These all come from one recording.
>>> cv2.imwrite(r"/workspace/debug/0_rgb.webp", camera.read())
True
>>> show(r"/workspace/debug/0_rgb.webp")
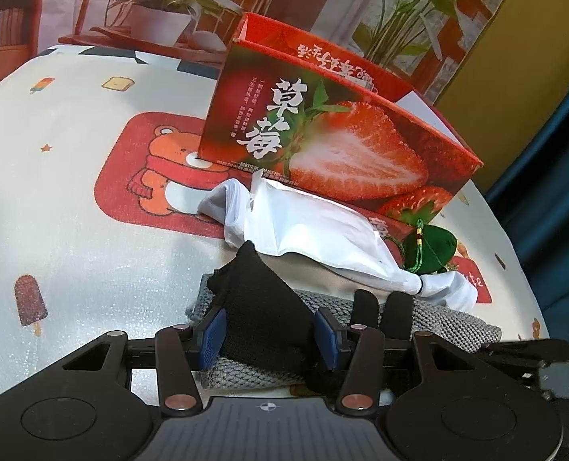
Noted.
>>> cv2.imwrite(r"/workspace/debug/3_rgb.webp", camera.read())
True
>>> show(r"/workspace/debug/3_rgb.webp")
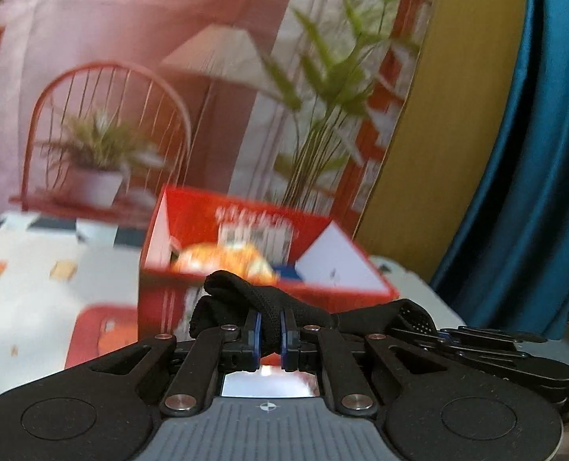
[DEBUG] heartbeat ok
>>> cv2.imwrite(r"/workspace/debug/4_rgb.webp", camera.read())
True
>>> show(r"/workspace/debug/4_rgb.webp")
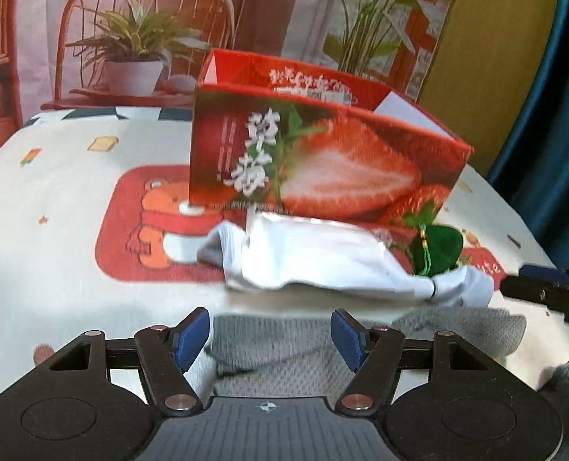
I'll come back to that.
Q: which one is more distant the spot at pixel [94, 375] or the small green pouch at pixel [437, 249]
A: the small green pouch at pixel [437, 249]
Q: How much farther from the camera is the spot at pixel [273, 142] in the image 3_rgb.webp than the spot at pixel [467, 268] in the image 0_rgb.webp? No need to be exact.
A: 31 centimetres
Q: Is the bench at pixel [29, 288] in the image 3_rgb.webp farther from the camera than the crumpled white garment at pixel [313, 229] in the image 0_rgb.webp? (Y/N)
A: Y
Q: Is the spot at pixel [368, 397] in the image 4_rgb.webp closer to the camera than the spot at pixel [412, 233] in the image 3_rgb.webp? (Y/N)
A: Y
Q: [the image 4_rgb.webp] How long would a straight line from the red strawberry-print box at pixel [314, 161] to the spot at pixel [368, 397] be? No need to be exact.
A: 24 centimetres
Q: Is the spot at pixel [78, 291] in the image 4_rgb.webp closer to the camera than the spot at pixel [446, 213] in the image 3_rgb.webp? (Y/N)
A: Y
